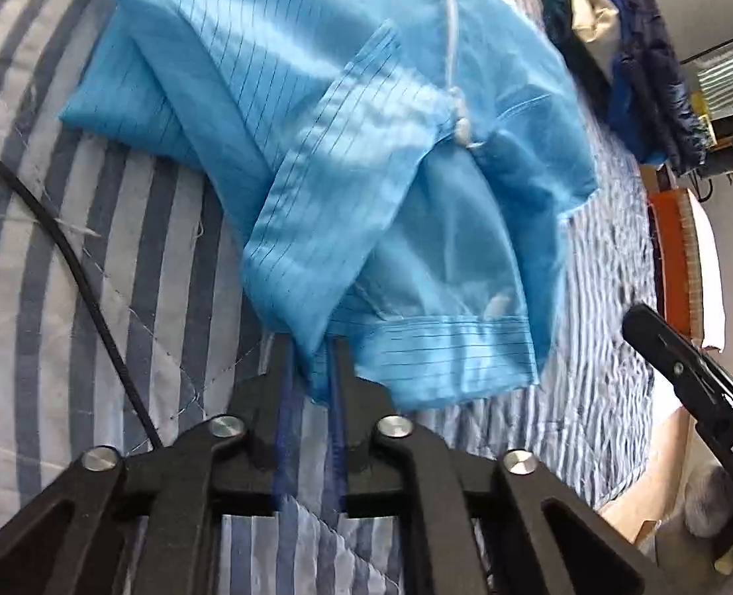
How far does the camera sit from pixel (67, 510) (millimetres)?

48 mm

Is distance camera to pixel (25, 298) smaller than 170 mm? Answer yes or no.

Yes

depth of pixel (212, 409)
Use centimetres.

14.3 cm

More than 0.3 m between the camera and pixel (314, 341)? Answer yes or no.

No

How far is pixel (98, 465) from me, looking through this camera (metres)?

0.058 m

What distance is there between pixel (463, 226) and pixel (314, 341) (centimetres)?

10.0 cm

